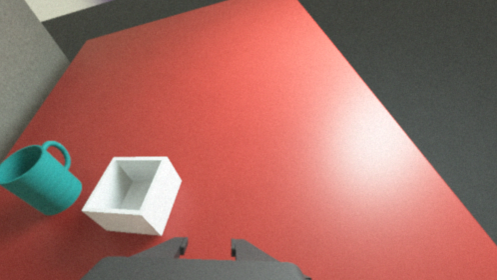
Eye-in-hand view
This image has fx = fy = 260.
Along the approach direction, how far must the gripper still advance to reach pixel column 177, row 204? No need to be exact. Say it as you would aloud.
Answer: twenty-three centimetres
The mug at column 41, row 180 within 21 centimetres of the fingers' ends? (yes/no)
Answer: no
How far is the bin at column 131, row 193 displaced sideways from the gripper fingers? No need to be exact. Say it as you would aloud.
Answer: fifteen centimetres to the left
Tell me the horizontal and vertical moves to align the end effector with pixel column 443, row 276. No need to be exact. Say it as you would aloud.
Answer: twenty-three centimetres to the right, then eight centimetres down
